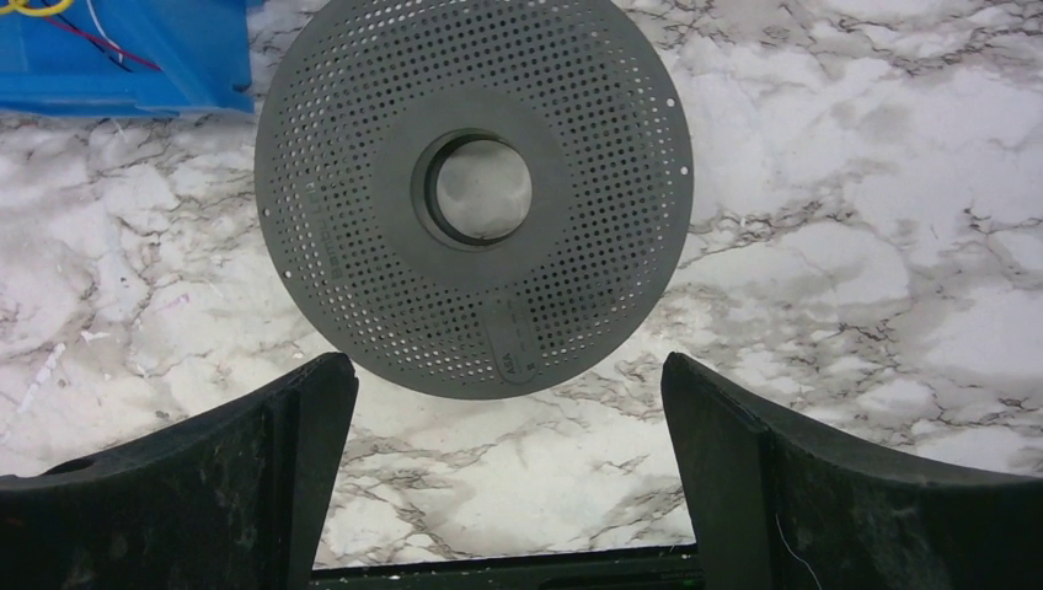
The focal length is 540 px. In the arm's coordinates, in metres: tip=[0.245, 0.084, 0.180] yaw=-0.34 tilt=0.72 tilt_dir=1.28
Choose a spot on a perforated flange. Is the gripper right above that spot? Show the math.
Perforated flange: at (472, 320)
Where the gripper would land: (524, 304)
Gap right in the image ~ -0.024 m
Gap up in the image ~ -0.007 m
Image right, in the arm's axes = (cos(yaw), sin(yaw)) = (cos(-0.34), sin(-0.34)) = (0.943, -0.333)
Image up, in the arm's axes = (-sin(yaw), cos(yaw)) = (0.333, 0.943)
Move = gap right * image right + gap up * image up = -0.024 * (0.943, -0.333) + (-0.007) * (0.333, 0.943) = (-0.025, 0.001) m
New position = tip + move = (0.245, 0.084) + (-0.025, 0.001) = (0.220, 0.085) m
Distance to move = sqrt((-0.025)**2 + 0.001**2) = 0.025 m
Lined up (within 0.02 m)? 0.025 >= 0.02, so no
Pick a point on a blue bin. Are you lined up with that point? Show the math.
Blue bin: at (63, 80)
Where the gripper would land: (524, 304)
Gap right in the image ~ -0.213 m
Gap up in the image ~ 0.106 m
Image right, in the arm's axes = (cos(yaw), sin(yaw)) = (cos(-0.34), sin(-0.34)) = (0.943, -0.333)
Image up, in the arm's axes = (-sin(yaw), cos(yaw)) = (0.333, 0.943)
Move = gap right * image right + gap up * image up = -0.213 * (0.943, -0.333) + 0.106 * (0.333, 0.943) = (-0.166, 0.171) m
New position = tip + move = (0.245, 0.084) + (-0.166, 0.171) = (0.079, 0.255) m
Distance to move = sqrt((-0.166)**2 + 0.171**2) = 0.238 m
Lined up (within 0.02 m)? 0.238 >= 0.02, so no
